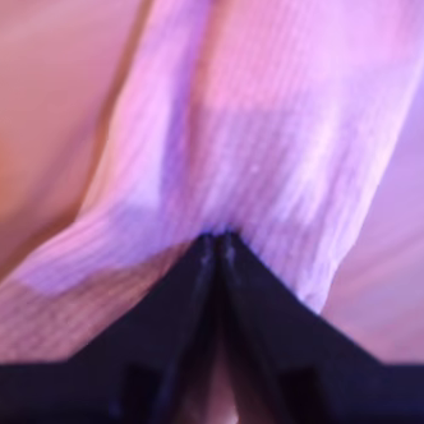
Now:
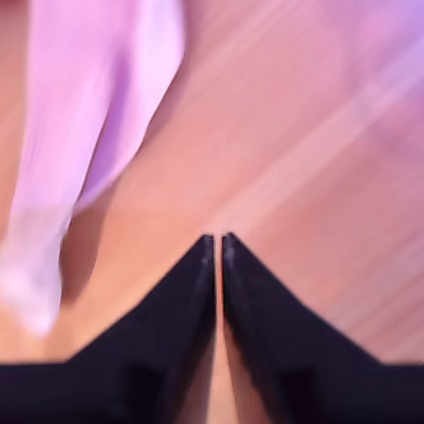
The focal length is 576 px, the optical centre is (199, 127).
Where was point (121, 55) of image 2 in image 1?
out of view
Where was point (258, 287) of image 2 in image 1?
on the gripper
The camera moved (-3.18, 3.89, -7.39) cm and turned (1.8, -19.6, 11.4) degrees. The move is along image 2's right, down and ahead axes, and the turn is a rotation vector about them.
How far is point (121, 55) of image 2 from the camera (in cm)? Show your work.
In image 1: out of view, so can't triangulate
Depth ≈ 22.2 cm
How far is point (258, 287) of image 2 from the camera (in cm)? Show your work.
In image 1: it moves with the camera, so can't triangulate
Depth ≈ 10.3 cm
